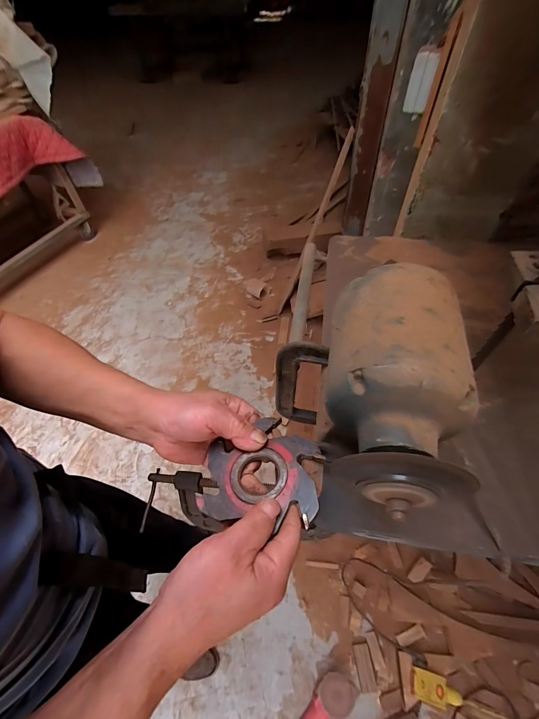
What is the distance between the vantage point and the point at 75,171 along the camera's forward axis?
6.033ft

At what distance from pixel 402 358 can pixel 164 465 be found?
124.4cm

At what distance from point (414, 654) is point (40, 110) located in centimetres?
271.0

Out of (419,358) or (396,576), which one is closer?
(419,358)

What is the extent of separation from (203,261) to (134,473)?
136.5 cm

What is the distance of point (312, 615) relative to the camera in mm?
962

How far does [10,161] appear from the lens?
159.2cm

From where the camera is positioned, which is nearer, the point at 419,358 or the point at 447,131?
the point at 419,358

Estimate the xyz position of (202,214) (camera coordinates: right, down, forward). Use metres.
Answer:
(-0.498, -1.050, 2.364)

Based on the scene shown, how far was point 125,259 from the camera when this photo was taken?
208.0 centimetres

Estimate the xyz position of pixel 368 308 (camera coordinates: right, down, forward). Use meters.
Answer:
(0.098, -0.049, 0.320)

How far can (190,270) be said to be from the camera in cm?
202.3

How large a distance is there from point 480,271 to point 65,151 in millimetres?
2077

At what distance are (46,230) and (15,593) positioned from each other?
2523 millimetres

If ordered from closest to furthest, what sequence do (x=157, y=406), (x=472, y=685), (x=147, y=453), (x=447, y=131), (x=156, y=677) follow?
(x=156, y=677)
(x=157, y=406)
(x=447, y=131)
(x=472, y=685)
(x=147, y=453)

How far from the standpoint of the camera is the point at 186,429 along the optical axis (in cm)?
28.2

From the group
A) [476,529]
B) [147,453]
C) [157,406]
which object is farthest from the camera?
[147,453]

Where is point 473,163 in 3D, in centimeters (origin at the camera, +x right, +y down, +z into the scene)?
(43.2, -41.1, 70.0)

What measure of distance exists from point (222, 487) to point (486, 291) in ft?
2.052

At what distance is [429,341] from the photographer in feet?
0.904

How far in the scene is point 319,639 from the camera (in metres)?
0.925

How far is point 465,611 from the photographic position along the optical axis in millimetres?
929

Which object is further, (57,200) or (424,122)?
(57,200)
